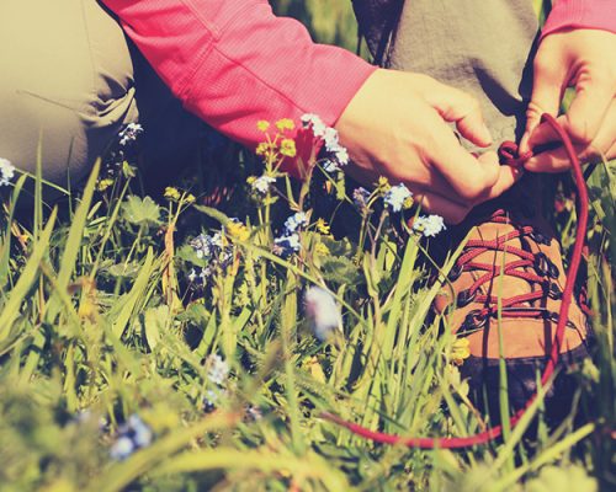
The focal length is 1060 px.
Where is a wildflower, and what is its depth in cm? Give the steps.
Position in the image: (322, 313)
Opposite edges: (314, 287), (329, 336)
Span in pixels = √((329 − 314)² + (336 − 287)²) = 51 px
Physical span ≈ 3.0 cm
Depth = focal length × physical span / span in pixels = 1060 × 3.0 / 51 = 62.4 cm
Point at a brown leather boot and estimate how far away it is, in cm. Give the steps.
Position in the image: (524, 308)
Opposite edges: (499, 202), (524, 404)
Span in pixels = √((524 − 499)² + (404 − 202)²) = 204 px
Physical span ≈ 14.5 cm
Depth = focal length × physical span / span in pixels = 1060 × 14.5 / 204 = 75.3 cm
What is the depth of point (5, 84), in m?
0.717
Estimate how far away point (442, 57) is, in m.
0.819
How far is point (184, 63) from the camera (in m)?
0.740
